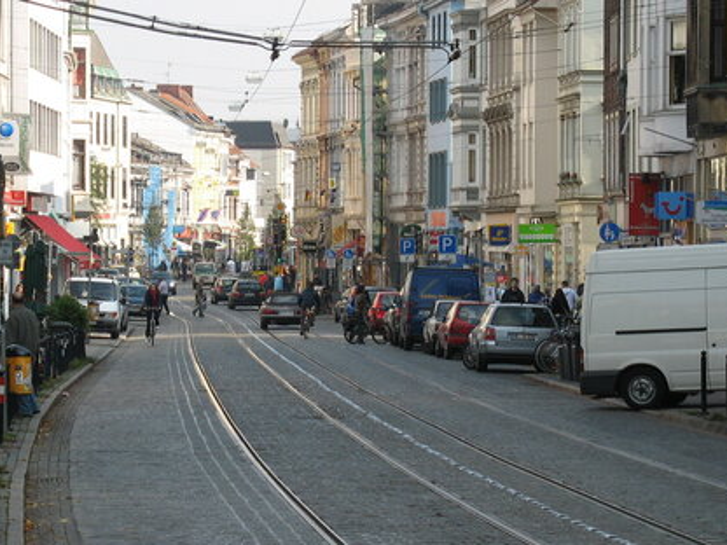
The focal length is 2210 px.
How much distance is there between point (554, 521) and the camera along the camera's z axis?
57.3 ft

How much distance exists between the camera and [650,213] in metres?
56.5

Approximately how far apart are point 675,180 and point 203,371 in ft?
54.5

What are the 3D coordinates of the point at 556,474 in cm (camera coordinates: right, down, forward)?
(190, 199, 2184)

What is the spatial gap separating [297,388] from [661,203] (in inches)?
467

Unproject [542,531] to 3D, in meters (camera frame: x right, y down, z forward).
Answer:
(1.35, 1.96, 16.72)

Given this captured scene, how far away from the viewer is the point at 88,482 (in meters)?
20.6

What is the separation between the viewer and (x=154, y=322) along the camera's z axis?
62.9 m

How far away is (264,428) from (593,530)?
11.8m

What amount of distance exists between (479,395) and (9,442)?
13449mm

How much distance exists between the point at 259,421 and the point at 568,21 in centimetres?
4595

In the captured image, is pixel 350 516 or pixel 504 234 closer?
pixel 350 516

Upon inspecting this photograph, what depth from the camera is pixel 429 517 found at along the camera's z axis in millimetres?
17682

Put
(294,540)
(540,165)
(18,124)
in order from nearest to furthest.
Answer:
1. (294,540)
2. (18,124)
3. (540,165)

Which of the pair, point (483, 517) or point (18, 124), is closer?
point (483, 517)

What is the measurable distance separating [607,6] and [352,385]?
2942cm

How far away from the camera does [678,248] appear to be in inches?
1253

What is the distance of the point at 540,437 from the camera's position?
2715cm

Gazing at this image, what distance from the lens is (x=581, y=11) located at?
72079 millimetres

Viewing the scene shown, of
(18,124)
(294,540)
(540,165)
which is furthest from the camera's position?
(540,165)

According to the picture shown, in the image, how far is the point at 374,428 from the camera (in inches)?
1112

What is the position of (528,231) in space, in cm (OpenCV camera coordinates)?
(463, -115, 6218)

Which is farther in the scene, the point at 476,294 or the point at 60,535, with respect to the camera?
the point at 476,294
